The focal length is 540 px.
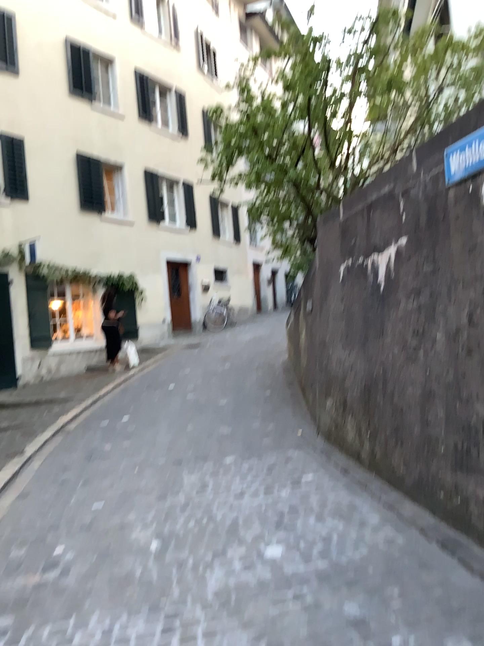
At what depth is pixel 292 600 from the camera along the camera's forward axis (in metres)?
2.60

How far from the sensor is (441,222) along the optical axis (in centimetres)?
318

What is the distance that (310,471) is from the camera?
14.4 ft

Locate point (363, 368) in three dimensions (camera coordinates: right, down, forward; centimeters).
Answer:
(95, 41, 416)

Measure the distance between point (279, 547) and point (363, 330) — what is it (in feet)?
5.87

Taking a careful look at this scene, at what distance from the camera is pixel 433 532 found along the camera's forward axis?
10.0 feet

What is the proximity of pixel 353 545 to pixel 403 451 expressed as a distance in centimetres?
74

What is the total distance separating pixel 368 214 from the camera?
4160 millimetres

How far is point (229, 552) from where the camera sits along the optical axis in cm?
317

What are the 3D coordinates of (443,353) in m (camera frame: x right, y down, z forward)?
(1.19, 0.22, 3.15)

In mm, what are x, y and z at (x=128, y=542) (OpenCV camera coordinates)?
(-724, 1459, 3459)

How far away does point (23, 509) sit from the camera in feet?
14.2

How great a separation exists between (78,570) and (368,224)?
311 centimetres

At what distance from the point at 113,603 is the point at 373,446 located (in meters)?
2.10

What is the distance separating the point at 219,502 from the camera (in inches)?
157

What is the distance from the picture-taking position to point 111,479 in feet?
15.7

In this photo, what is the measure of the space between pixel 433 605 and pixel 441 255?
186 centimetres

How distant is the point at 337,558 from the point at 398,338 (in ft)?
4.83
